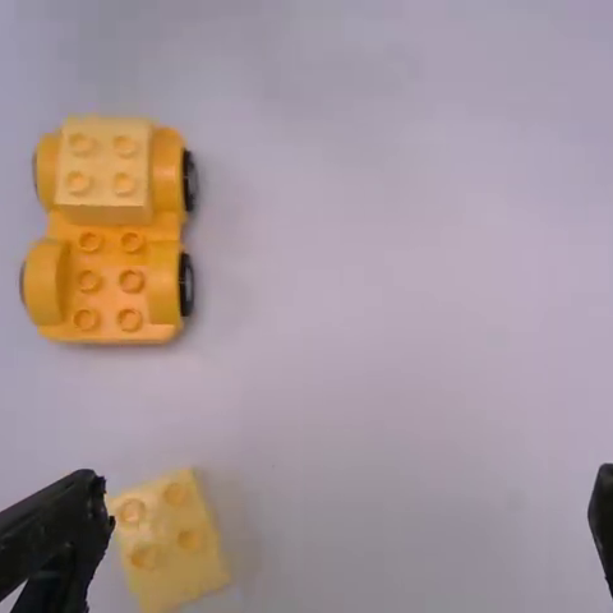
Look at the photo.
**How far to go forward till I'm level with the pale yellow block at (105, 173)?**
12.1 cm

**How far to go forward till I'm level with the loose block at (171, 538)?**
5.5 cm

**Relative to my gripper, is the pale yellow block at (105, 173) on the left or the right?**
left

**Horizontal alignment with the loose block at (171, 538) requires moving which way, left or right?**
left

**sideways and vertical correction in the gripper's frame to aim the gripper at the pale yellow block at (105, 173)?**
9.2 cm left / 3.8 cm up

